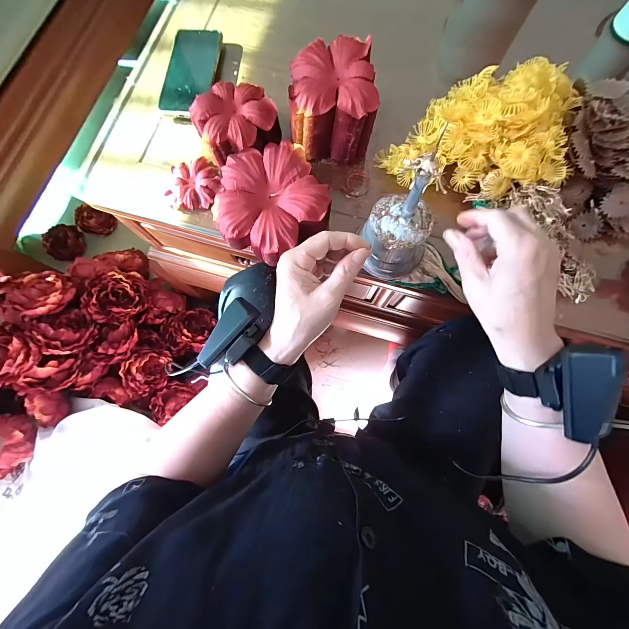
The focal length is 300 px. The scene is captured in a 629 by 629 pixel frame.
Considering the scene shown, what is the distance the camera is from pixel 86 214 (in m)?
0.917

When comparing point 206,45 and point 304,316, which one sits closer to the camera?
point 304,316

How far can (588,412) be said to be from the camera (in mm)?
209

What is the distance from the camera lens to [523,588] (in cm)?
17.5

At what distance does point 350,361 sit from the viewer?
2.851ft

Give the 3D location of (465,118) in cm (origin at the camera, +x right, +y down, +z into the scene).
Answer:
(17.9, -23.3, 35.1)

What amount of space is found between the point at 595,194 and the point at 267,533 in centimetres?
51.9

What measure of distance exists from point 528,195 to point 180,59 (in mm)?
529

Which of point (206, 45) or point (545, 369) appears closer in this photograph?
point (545, 369)

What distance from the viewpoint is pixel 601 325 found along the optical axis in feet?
1.375

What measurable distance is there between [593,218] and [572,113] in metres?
0.130

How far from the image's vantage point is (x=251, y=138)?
37.7 centimetres

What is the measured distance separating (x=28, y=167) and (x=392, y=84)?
34.14 inches

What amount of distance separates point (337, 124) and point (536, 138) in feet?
0.751

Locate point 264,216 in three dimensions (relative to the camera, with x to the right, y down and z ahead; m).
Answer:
(-0.058, -0.115, 0.344)

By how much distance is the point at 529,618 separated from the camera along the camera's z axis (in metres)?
0.162

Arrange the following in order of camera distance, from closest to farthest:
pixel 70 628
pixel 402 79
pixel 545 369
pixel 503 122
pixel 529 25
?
pixel 70 628, pixel 545 369, pixel 503 122, pixel 529 25, pixel 402 79

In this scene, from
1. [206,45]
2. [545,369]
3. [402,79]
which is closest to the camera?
[545,369]

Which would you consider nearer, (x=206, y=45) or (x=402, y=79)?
(x=206, y=45)

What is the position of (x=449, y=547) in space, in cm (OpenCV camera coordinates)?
(8.5, 14.8, 18.8)

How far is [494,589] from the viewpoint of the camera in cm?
17.0

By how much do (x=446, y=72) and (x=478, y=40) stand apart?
72 mm

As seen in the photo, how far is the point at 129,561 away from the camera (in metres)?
0.178
